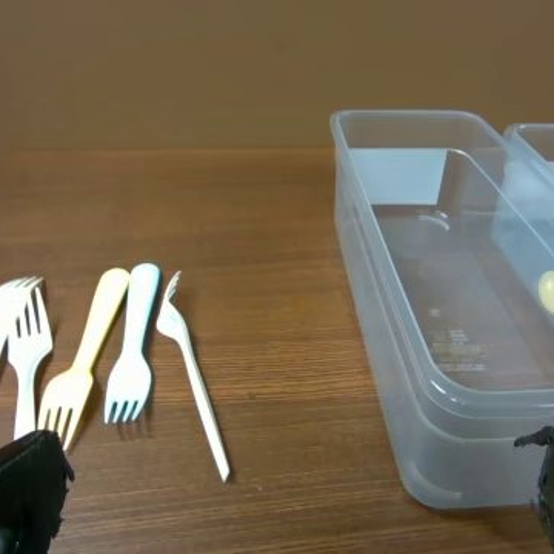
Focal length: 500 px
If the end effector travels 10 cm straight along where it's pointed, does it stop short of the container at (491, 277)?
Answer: Yep
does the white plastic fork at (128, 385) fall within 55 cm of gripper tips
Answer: Yep
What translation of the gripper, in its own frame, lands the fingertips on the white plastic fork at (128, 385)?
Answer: Left 10.6 cm, down 11.7 cm and forward 16.9 cm
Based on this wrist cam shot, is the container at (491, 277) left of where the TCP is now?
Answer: Nope
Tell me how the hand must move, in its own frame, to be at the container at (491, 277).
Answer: Right 15.2 cm, down 10.7 cm and forward 29.6 cm
